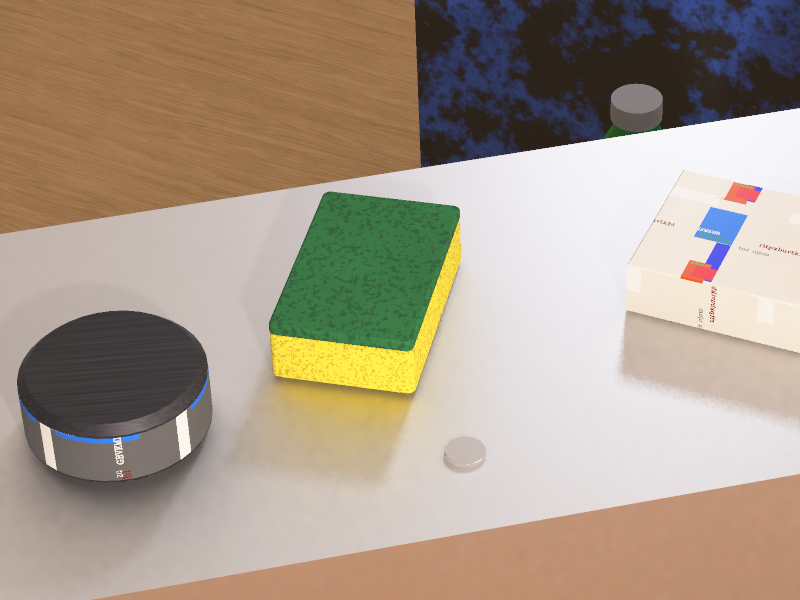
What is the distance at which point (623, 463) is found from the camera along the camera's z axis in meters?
1.165

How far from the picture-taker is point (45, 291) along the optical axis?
127.3 cm

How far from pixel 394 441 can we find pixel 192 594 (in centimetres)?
12.1

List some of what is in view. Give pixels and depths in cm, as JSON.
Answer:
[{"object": "coin", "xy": [465, 452], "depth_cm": 117.1}]

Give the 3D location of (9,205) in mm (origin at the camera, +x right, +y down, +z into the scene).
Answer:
(-462, -112, 3131)

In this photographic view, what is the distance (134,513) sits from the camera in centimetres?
115.2

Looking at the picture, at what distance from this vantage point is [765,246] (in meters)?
1.234

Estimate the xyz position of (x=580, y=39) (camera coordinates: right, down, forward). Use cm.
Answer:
(13.3, -19.2, 194.9)

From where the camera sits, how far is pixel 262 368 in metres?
1.223

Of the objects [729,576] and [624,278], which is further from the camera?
[624,278]

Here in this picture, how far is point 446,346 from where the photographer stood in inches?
48.45

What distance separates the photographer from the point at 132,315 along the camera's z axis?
1201mm

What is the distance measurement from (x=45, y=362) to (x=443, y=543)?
0.197 metres

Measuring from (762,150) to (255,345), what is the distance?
289 millimetres

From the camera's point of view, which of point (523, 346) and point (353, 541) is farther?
point (523, 346)

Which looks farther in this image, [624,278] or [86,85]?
[86,85]

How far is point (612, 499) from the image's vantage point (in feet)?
3.765

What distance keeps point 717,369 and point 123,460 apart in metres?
0.275
